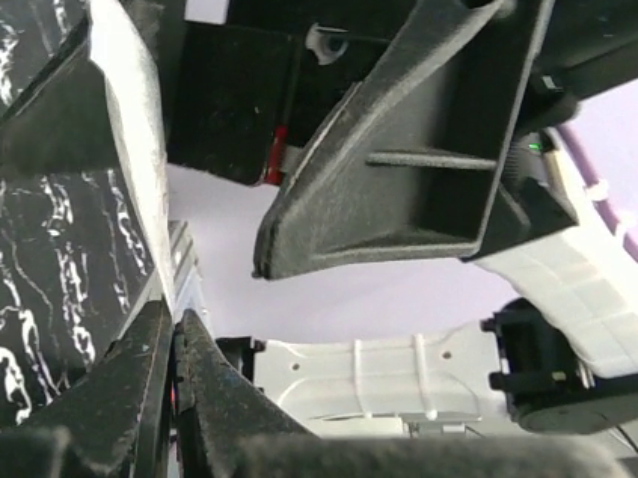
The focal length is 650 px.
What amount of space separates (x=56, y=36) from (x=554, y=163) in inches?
17.03

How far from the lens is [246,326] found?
3.045 ft

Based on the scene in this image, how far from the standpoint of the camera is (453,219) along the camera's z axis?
18.3cm

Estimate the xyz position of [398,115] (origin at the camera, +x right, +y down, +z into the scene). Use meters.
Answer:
(0.018, -0.029, 0.158)

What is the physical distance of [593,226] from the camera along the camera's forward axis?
1.193ft

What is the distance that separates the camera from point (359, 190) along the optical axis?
5.90 inches

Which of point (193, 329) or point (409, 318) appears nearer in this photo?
point (193, 329)

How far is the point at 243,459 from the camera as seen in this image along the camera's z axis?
3.5 cm

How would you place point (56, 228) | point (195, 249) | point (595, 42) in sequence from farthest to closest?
point (195, 249)
point (56, 228)
point (595, 42)

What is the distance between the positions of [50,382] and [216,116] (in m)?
0.36

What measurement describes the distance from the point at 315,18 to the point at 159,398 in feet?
0.48

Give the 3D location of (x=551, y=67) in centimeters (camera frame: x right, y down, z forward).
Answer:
(8.5, -6.5, 26.8)

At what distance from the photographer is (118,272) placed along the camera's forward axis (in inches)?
24.97

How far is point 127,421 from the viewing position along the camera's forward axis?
3.02 inches

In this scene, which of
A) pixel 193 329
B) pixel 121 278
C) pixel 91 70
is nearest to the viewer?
pixel 193 329

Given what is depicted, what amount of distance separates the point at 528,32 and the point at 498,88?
0.01 meters

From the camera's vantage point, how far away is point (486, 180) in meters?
0.18

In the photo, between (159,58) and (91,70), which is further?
(159,58)

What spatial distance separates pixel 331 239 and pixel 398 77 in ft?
0.12

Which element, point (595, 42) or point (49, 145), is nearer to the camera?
point (49, 145)

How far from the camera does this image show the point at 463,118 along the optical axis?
18.0cm

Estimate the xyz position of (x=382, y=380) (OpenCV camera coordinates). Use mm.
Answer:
(47, 113, 543)

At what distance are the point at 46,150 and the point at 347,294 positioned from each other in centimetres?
73.7
